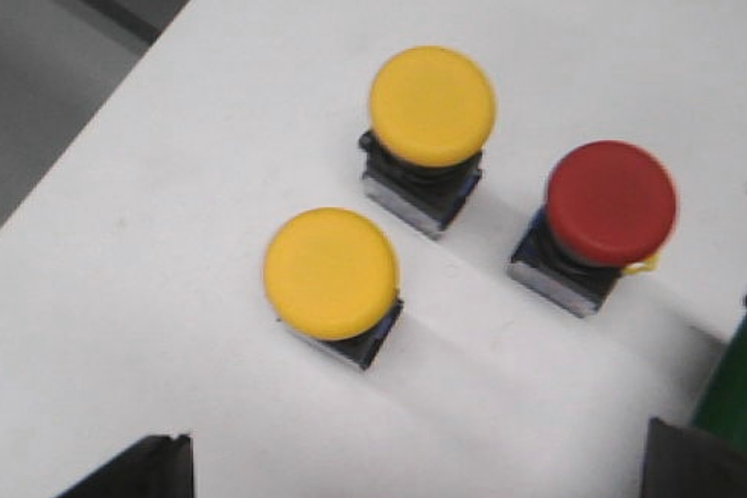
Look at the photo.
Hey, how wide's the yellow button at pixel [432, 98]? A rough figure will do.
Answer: 0.04 meters.
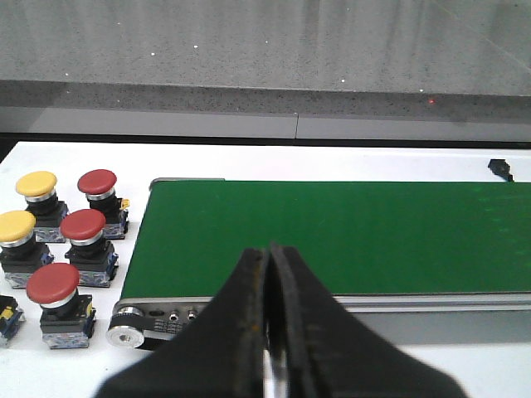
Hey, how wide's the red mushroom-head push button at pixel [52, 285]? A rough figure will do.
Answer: 0.04 meters.
